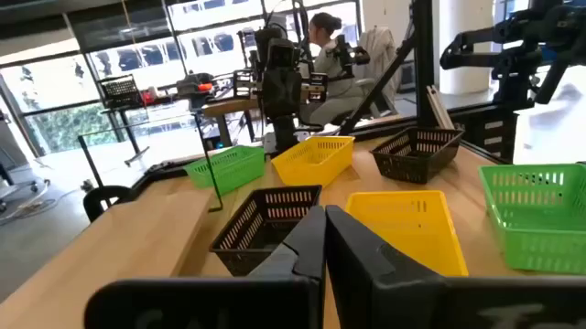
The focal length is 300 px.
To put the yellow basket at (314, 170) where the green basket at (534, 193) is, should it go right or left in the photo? right
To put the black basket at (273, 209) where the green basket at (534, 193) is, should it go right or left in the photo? right
